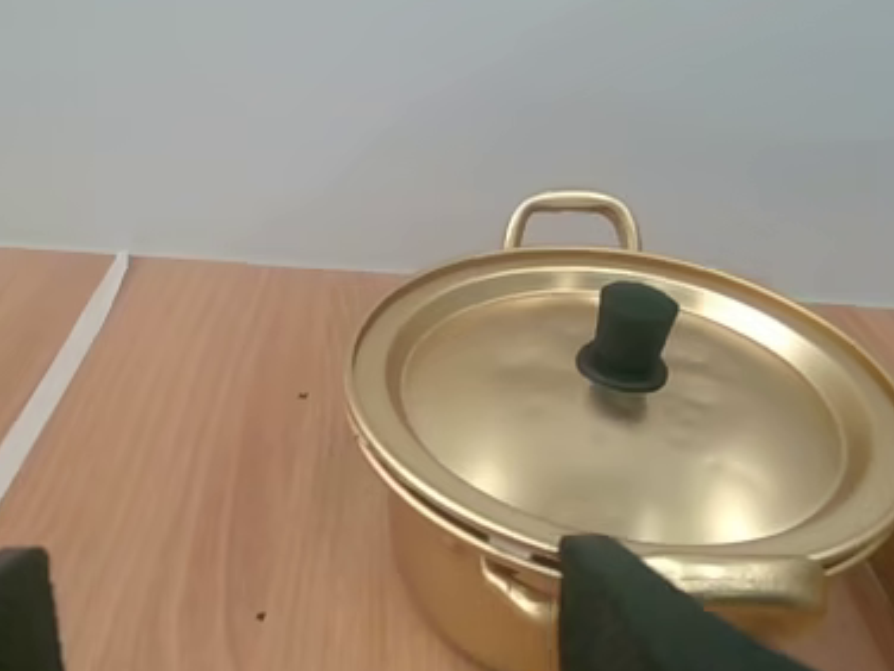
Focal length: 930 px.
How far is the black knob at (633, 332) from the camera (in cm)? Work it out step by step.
Real size ~ 3.3 cm
Edges: (615, 389), (649, 287)
Size in the image = sqrt((649 - 615)**2 + (389 - 287)**2) = 108 px
Distance from the camera = focal length * real size / size in the image = 930 * 3.3 / 108 = 28.4 cm
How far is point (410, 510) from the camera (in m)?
0.259
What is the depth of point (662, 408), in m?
0.273
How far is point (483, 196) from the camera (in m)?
0.475
